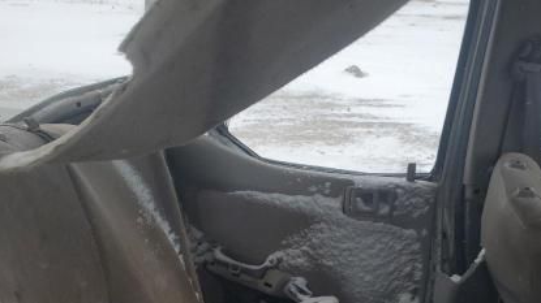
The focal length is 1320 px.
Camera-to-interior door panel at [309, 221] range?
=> From where the picture was taken, the interior door panel at [309, 221] is about 278 centimeters away.
